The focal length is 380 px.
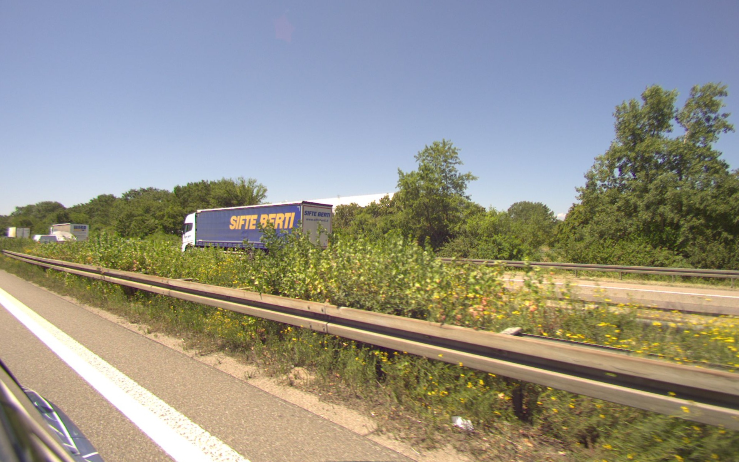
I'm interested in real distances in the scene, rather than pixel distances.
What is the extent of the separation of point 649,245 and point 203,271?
21598 millimetres

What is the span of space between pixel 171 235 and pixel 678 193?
233 feet

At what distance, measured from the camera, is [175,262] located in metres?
8.19

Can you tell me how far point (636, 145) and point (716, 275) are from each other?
8.59 meters

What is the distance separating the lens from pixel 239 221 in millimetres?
27818

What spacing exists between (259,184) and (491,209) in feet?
190

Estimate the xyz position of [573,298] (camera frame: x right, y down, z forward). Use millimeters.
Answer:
(2032, 652, 3721)

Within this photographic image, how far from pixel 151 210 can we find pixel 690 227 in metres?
84.5

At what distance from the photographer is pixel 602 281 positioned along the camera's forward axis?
60.3 feet

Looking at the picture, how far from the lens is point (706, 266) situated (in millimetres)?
18245

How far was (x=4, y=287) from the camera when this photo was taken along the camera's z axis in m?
11.8

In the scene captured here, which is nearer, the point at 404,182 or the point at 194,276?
the point at 194,276

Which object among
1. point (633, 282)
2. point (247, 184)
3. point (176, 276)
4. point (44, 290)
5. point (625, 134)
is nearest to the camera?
point (176, 276)

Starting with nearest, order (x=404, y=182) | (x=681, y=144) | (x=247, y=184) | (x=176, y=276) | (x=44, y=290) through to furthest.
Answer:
(x=176, y=276), (x=44, y=290), (x=681, y=144), (x=404, y=182), (x=247, y=184)

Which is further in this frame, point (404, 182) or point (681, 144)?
point (404, 182)

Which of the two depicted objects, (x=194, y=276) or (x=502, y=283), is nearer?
(x=502, y=283)

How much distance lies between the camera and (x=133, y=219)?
6932 cm

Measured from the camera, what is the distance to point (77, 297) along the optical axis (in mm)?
9378

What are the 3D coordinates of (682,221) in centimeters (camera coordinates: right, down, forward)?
(1597, -40, 1925)

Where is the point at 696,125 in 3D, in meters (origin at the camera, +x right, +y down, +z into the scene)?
(17.91, -5.47, 20.68)

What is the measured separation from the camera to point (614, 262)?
68.5ft

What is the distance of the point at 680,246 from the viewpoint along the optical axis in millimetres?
19741

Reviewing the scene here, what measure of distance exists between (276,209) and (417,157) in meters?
13.0
